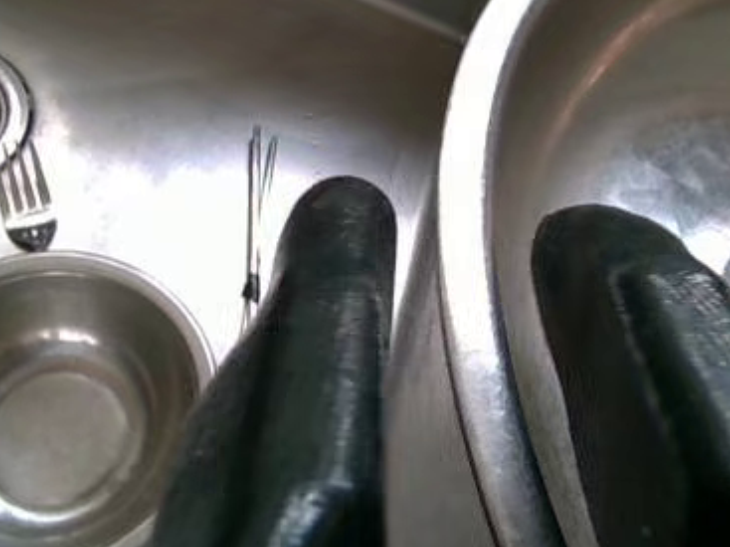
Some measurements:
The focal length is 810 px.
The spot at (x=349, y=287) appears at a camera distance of 7.4 cm.
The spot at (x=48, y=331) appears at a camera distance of 33.7 cm.
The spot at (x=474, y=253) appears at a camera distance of 8.8 cm.
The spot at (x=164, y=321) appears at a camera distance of 33.9 cm.
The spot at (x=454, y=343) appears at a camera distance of 8.2 cm.
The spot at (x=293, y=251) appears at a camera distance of 8.4 cm.
